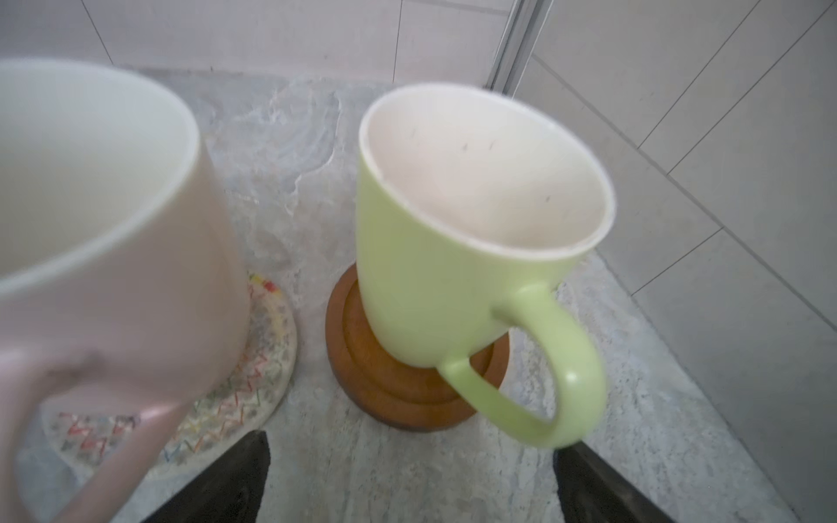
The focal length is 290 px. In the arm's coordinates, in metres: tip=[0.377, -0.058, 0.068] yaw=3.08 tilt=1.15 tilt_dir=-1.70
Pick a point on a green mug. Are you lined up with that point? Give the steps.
Green mug: at (486, 184)
Where the gripper would land if lowered vertically: (389, 473)
Offset right in the image ≈ 0.031 m
Offset up in the image ≈ 0.094 m
Image right, in the arm's axes = (cos(yaw), sin(yaw)) = (cos(3.08), sin(3.08)) = (-0.998, 0.062)
Image up, in the arm's axes = (-sin(yaw), cos(yaw)) = (-0.062, -0.998)
Move = offset right · image right + offset up · image up = 0.031 · (-0.998, 0.062) + 0.094 · (-0.062, -0.998) = (-0.037, -0.092) m
Goal = tip + move = (0.377, -0.058) + (-0.037, -0.092) = (0.340, -0.150) m
Distance to move = √((-0.037)² + (-0.092)²) = 0.099 m
Lined up (within 0.02 m)? 0.099 ≥ 0.02, so no
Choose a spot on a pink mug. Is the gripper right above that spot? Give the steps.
Pink mug: at (126, 302)
Where the gripper would land if lowered vertically: (389, 473)
Offset right in the image ≈ -0.070 m
Offset up in the image ≈ 0.016 m
Image right, in the arm's axes = (cos(yaw), sin(yaw)) = (cos(3.08), sin(3.08)) = (-0.998, 0.062)
Image up, in the arm's axes = (-sin(yaw), cos(yaw)) = (-0.062, -0.998)
Move = offset right · image right + offset up · image up = -0.070 · (-0.998, 0.062) + 0.016 · (-0.062, -0.998) = (0.069, -0.020) m
Goal = tip + move = (0.377, -0.058) + (0.069, -0.020) = (0.446, -0.078) m
Distance to move = √(0.069² + (-0.020)²) = 0.072 m
Lined up (within 0.02 m)? 0.072 ≥ 0.02, so no
